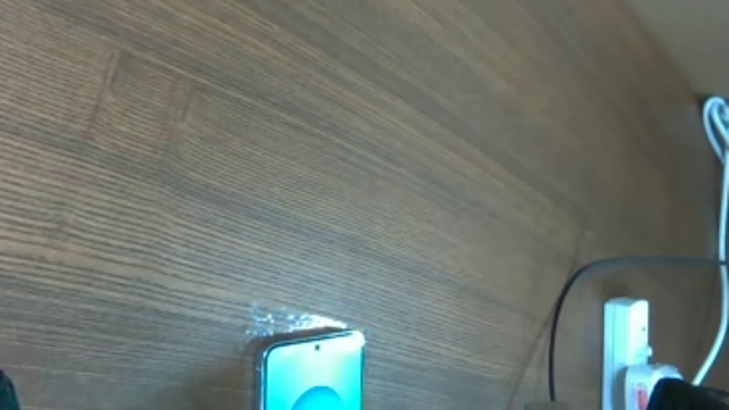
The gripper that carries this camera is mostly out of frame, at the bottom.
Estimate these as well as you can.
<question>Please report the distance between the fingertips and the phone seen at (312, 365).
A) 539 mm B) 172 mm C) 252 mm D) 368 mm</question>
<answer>C</answer>
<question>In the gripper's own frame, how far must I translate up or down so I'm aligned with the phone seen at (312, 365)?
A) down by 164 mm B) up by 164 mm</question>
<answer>A</answer>
